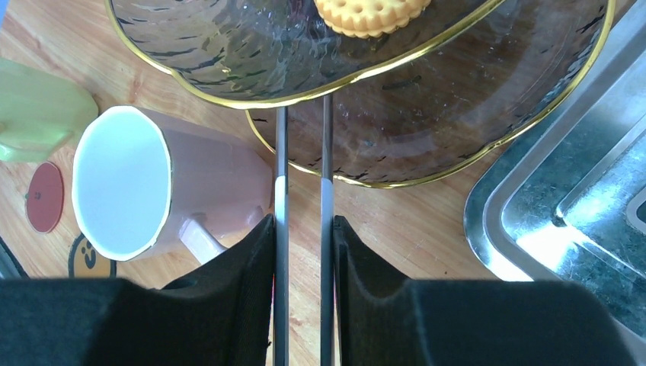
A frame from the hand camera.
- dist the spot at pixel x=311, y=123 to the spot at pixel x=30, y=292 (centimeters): 22.3
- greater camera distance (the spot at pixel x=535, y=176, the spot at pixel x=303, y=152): spot at pixel x=303, y=152
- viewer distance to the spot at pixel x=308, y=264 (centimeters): 24.9
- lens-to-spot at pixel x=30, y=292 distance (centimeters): 3.3
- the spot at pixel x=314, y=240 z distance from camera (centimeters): 24.8
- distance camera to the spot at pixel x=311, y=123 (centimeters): 24.8
